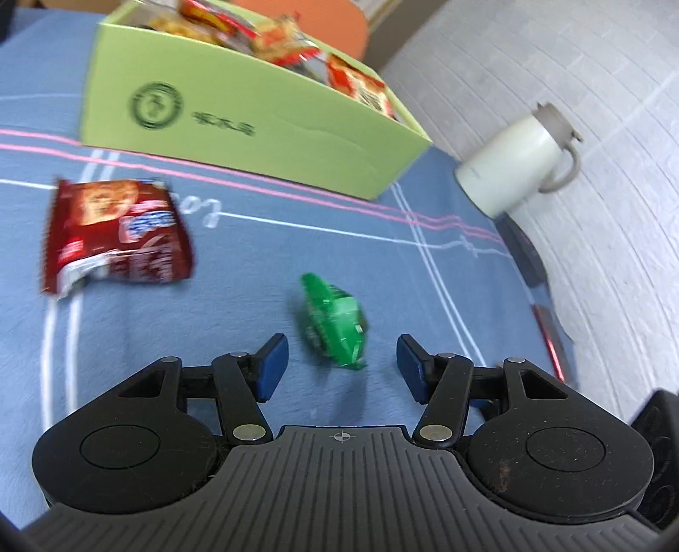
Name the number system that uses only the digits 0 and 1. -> Binary.
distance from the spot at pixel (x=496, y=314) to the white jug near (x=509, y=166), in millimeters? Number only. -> 307
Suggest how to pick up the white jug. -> Grip its handle and keep it upright.
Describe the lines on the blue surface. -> Thin white and pink lines.
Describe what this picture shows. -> A black gripper points at a small green wrapped item on a blue surface with lines, with a red-brown packet, a light green box of wrapped snacks and a white jug around it.
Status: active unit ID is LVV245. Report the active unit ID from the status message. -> LVV245
